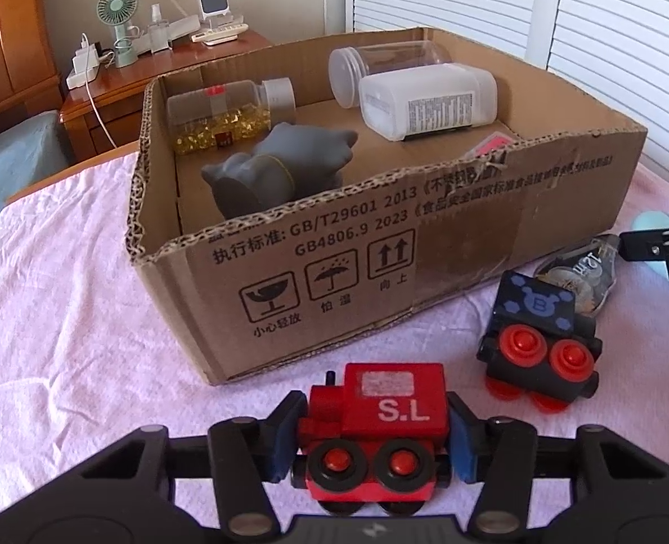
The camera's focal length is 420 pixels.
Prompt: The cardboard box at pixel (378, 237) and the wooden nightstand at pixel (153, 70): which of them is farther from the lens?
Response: Between the cardboard box at pixel (378, 237) and the wooden nightstand at pixel (153, 70), the greater distance from the camera belongs to the wooden nightstand.

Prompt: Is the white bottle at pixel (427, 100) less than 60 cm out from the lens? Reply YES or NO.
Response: YES

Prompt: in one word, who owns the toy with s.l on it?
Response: unknown

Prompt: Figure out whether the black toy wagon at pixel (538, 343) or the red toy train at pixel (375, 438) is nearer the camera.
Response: Looking at the red toy train at pixel (375, 438) and the black toy wagon at pixel (538, 343), the camera sits closer to the red toy train.

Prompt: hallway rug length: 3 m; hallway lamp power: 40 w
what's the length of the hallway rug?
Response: the hallway rug is 3 m long.

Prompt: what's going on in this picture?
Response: a black gripper is holding a red toy vehicle over a pink cloth, with a dark toy vehicle and an open cardboard box of bottles and a grey figure nearby.

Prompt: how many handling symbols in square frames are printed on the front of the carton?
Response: there are three of them.

